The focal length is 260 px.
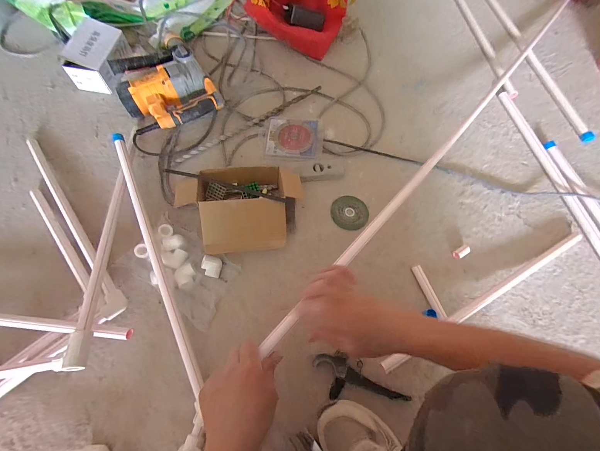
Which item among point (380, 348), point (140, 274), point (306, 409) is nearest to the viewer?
point (380, 348)

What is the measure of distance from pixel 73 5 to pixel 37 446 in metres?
1.097

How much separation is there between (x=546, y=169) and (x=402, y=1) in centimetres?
86.5

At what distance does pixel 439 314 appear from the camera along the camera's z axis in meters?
0.560

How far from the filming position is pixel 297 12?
2.728 ft

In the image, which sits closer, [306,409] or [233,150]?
[306,409]

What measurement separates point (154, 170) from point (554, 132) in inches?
46.09

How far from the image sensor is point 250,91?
0.793 metres

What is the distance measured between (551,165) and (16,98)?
150.9cm

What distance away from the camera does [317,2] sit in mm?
857

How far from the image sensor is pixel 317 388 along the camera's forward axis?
50.1 centimetres

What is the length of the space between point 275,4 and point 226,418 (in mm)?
1032

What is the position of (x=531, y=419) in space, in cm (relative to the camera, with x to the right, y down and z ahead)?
(10.6, 8.8, 12.1)

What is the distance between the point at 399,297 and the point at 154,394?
51.6cm

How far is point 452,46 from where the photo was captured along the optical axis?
97.4 centimetres

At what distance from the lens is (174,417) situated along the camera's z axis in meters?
0.472

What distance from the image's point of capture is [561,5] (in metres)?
1.055

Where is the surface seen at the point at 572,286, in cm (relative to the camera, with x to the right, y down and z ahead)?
(63.4, 14.1, 61.7)

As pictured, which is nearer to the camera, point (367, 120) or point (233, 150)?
point (233, 150)

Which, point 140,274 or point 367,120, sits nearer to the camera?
point 140,274

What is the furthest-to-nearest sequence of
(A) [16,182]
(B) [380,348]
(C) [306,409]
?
(A) [16,182] → (C) [306,409] → (B) [380,348]

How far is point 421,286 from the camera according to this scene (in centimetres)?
59.1

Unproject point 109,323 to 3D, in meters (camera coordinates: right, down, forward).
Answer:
(-0.375, 0.192, 0.521)
